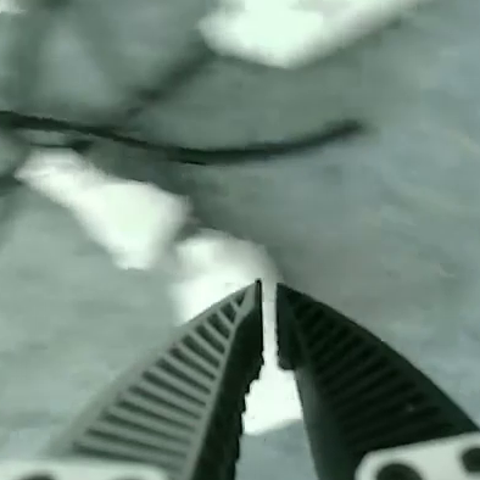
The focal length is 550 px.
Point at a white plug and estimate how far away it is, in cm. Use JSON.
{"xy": [132, 217], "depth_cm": 15.2}
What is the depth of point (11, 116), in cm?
15.2
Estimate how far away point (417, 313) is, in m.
0.176
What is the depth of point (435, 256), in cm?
17.2
